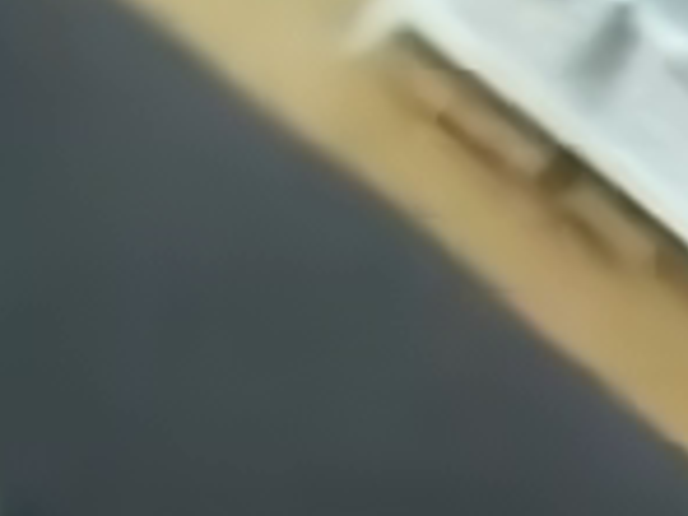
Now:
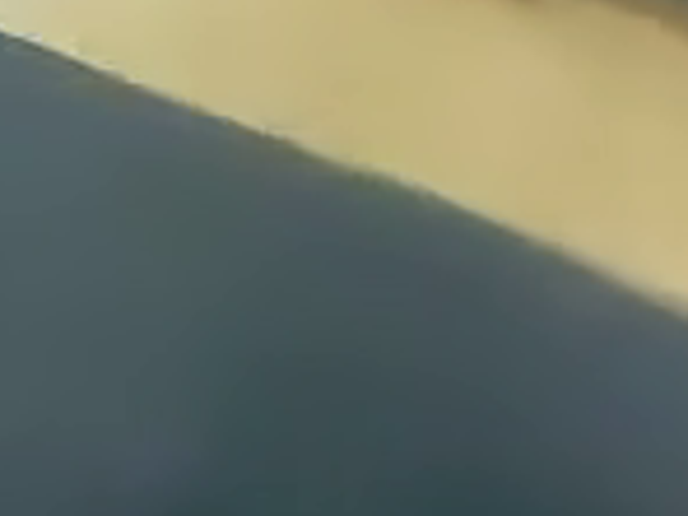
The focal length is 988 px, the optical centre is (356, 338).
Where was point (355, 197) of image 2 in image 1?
[677, 462]
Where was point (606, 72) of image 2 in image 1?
[655, 352]
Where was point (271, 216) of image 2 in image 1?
[616, 458]
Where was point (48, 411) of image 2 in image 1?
out of view
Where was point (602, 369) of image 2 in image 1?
out of view
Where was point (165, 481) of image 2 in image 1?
out of view
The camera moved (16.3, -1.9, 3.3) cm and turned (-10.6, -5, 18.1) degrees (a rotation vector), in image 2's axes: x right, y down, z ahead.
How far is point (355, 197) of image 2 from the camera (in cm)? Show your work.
In image 1: (677, 462)
Lens distortion: too large to triangulate
Depth by eye ≈ 34.2 cm
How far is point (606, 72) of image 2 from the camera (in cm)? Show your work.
In image 1: (655, 352)
Lens distortion: too large to triangulate
Depth by eye ≈ 135.4 cm
